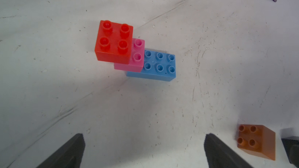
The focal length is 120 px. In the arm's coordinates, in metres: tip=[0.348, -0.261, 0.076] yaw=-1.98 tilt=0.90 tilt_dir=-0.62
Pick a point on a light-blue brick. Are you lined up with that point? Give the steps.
Light-blue brick: at (160, 66)
Where the gripper would land, going straight down: (134, 136)
Offset right in the picture: about 0.027 m
Offset up in the picture: about 0.077 m
Picture right, in the arm's axes = (cos(yaw), sin(yaw)) = (cos(-1.98), sin(-1.98)) = (-0.398, -0.917)
Picture up, in the arm's axes = (-sin(yaw), cos(yaw)) = (0.917, -0.398)
Move = offset right * picture right + offset up * picture up = 0.027 * (-0.398, -0.917) + 0.077 * (0.917, -0.398) = (0.060, -0.055) m
Goal = tip + move = (0.348, -0.261) + (0.060, -0.055) = (0.408, -0.316) m
Length of the move = sqrt(0.060^2 + (-0.055)^2) = 0.081 m
Lined up (within 0.02 m)? 0.081 >= 0.02, so no
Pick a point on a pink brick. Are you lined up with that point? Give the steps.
Pink brick: at (137, 54)
Where the gripper would land, going straight down: (134, 136)
Offset right in the picture: about -0.006 m, after correcting for the viewing angle (in raw pixels, the point is right of the landing spot)
Offset up in the picture: about 0.077 m
Picture right, in the arm's axes = (cos(yaw), sin(yaw)) = (cos(-1.98), sin(-1.98)) = (-0.398, -0.917)
Picture up, in the arm's axes = (-sin(yaw), cos(yaw)) = (0.917, -0.398)
Move = offset right * picture right + offset up * picture up = -0.006 * (-0.398, -0.917) + 0.077 * (0.917, -0.398) = (0.073, -0.025) m
Goal = tip + move = (0.348, -0.261) + (0.073, -0.025) = (0.421, -0.286) m
Length of the move = sqrt(0.073^2 + (-0.025)^2) = 0.077 m
Lined up (within 0.02 m)? 0.077 >= 0.02, so no
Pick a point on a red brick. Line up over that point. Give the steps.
Red brick: at (113, 40)
Where the gripper would land, going straight down: (134, 136)
Offset right in the picture: about -0.031 m
Offset up in the picture: about 0.079 m
Picture right, in the arm's axes = (cos(yaw), sin(yaw)) = (cos(-1.98), sin(-1.98)) = (-0.398, -0.917)
Picture up, in the arm's axes = (-sin(yaw), cos(yaw)) = (0.917, -0.398)
Move = offset right * picture right + offset up * picture up = -0.031 * (-0.398, -0.917) + 0.079 * (0.917, -0.398) = (0.085, -0.003) m
Goal = tip + move = (0.348, -0.261) + (0.085, -0.003) = (0.433, -0.264) m
Length of the move = sqrt(0.085^2 + (-0.003)^2) = 0.085 m
Lined up to begin with (within 0.02 m)? 0.085 >= 0.02, so no
